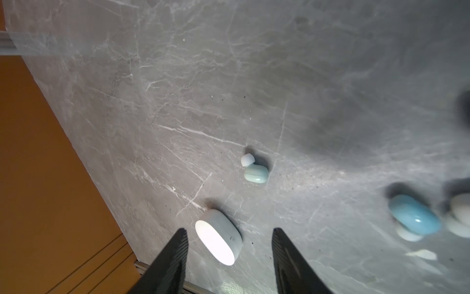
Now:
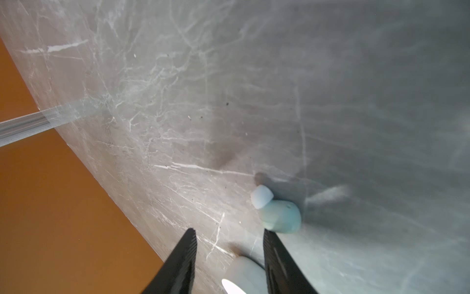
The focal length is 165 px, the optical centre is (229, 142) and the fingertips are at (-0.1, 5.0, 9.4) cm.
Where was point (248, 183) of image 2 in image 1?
[240, 151]
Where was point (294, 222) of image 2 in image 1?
[262, 179]
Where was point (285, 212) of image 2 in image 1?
[259, 173]
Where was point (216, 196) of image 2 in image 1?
[210, 159]
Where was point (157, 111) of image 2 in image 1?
[184, 84]
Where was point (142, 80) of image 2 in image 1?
[181, 58]
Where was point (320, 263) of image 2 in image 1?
[270, 210]
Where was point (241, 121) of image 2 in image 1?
[250, 109]
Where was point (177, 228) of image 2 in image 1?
[155, 186]
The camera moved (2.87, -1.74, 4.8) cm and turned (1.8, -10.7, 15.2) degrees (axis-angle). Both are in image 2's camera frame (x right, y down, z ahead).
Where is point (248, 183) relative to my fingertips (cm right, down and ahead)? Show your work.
In image 1: (240, 151)
Lens distortion: small
With the camera's turn undone = (240, 151) rotated by (-1.8, 10.7, -15.2) degrees = (274, 149)
Parallax in y = 149 - 183 = -34 px
Pixels from centre = 149 - 142 = 7 px
Depth = (focal length · move down - pixels from centre · move ahead) / parallax = (165 · (-1.74) - 7 · 4.8) / (-34) = (-287.1 - 33.6) / (-34) = -320.7 / (-34) = 9.4 cm
Right of the camera = (x - centre x) · depth / focal length = (248 - 229) · 9.4 / 165 = 1.1 cm
Down from the camera = (y - centre y) · depth / focal length = (183 - 142) · 9.4 / 165 = 2.3 cm
From the fingertips = (right, down, depth) - fingertips = (1.1, 2.3, 9.4) - (-0.1, 5.0, 9.4) = (1.2, -2.7, 0.0) cm
Would the fingertips close on that exact spot? no
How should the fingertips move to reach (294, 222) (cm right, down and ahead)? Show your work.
In image 1: (262, 179)
Lens distortion: small
With the camera's turn undone = (262, 179) rotated by (-1.8, 10.7, -15.2) degrees = (306, 172)
Parallax in y = 172 - 222 = -50 px
Pixels from centre = 172 - 142 = 30 px
Depth = (focal length · move down - pixels from centre · move ahead) / parallax = (165 · (-1.74) - 30 · 4.8) / (-50) = (-287.1 - 144) / (-50) = -431.1 / (-50) = 8.6 cm
Right of the camera ≈ 3.4 cm
Down from the camera ≈ 3.9 cm
From the fingertips = (right, down, depth) - fingertips = (3.4, 3.9, 8.6) - (-0.1, 5.0, 9.4) = (3.5, -1.1, -0.8) cm
Would the fingertips close on that exact spot? maybe
